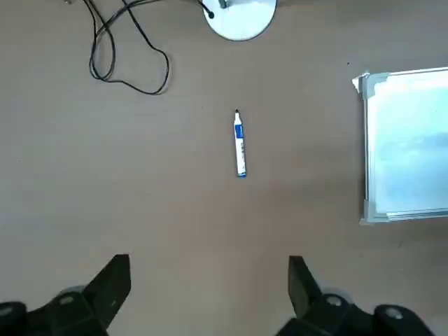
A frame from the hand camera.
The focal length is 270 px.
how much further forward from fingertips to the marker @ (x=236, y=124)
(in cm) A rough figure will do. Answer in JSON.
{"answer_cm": 40}
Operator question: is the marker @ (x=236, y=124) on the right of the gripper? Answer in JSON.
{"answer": true}
